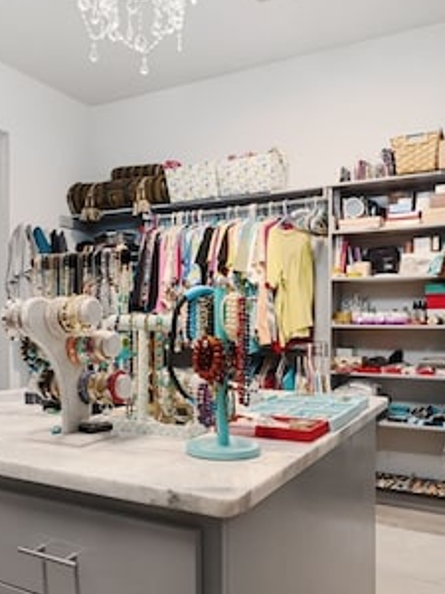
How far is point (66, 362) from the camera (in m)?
1.39
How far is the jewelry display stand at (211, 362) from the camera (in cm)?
122.0
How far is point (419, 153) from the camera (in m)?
3.64
